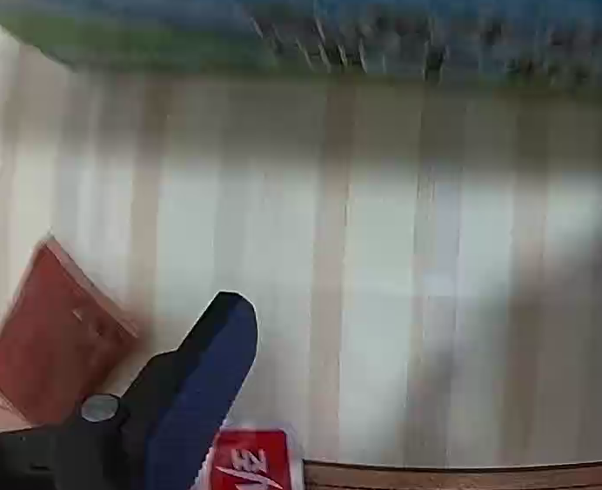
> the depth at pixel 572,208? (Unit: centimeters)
I'd estimate 23.2 centimeters.
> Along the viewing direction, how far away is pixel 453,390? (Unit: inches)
I'd say 9.5 inches.
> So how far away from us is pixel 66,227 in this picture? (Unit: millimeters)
Roughly 285 millimeters from the viewpoint.
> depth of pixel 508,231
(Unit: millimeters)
Estimated at 239 millimeters.
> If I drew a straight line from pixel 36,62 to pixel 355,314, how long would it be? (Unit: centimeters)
That's roughly 23.6 centimeters.
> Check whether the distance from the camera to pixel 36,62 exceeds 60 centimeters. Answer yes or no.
no
